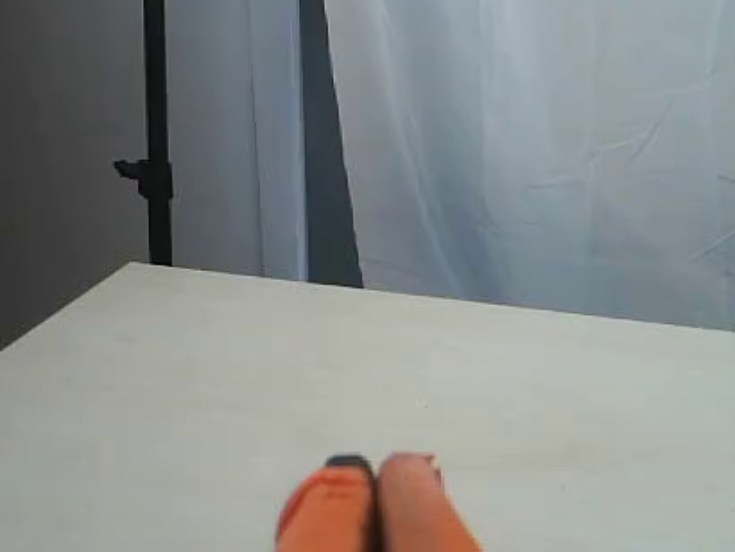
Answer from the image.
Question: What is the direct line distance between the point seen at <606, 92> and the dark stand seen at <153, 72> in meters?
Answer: 0.405 m.

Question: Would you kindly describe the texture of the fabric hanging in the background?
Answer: The fabric looks thin and slightly sheer, with soft folds and creases.

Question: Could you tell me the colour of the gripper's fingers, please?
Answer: Mostly orange

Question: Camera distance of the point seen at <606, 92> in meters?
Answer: 0.783 m.

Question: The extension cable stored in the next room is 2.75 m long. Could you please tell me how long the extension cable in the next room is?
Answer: 2.75 m

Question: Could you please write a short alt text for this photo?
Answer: A gripper's two fingertips reach over a bare tabletop, with hanging fabric and a slim pole behind it.

